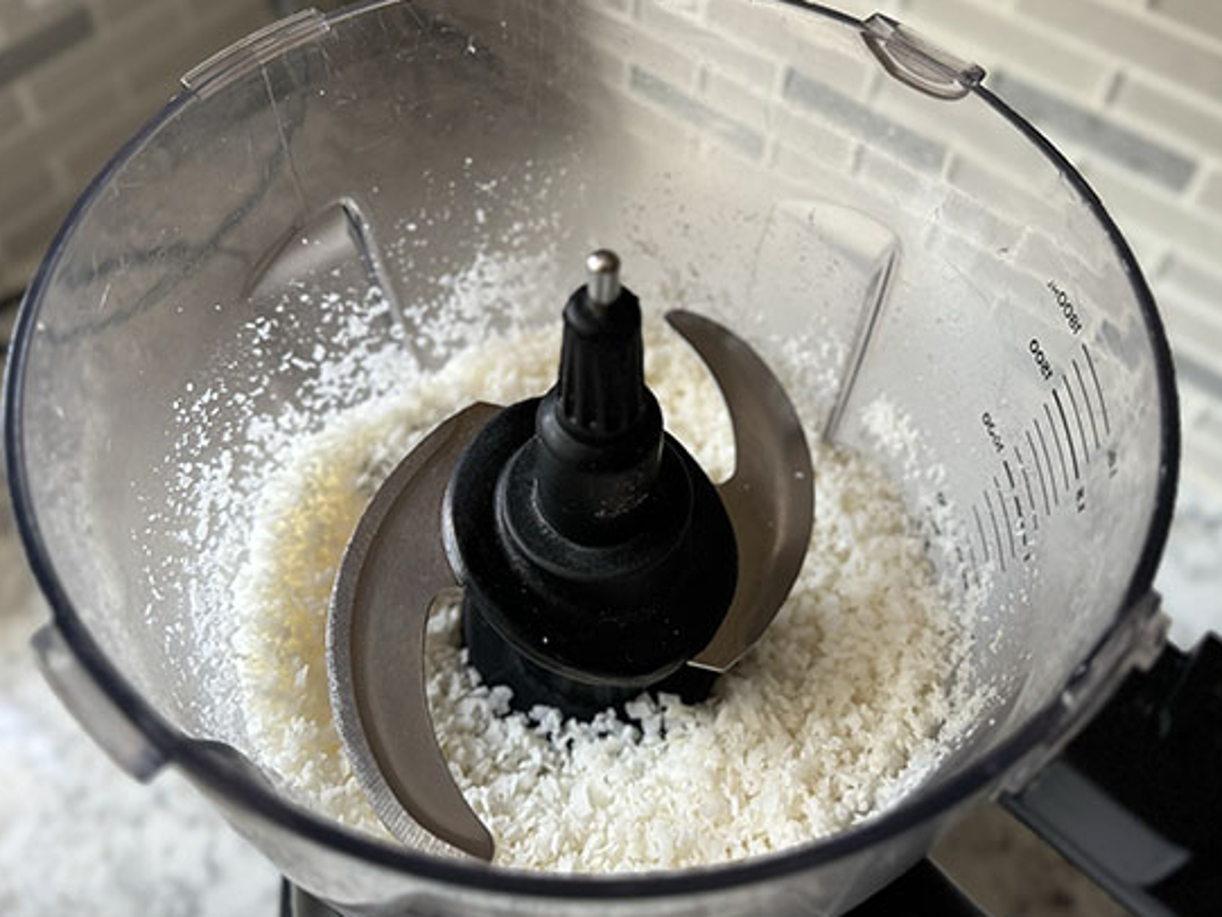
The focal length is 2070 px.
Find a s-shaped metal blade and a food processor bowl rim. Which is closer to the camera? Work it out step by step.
S-shaped metal blade: pixel (398, 647), depth ≈ 40.0 cm
Food processor bowl rim: pixel (570, 881), depth ≈ 31.7 cm
Depths: 31.7 < 40.0
Closer: food processor bowl rim
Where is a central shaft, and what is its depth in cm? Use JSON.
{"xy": [588, 527], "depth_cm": 37.3}
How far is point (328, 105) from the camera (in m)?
0.435
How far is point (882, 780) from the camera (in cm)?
39.9
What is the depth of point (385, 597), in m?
0.405
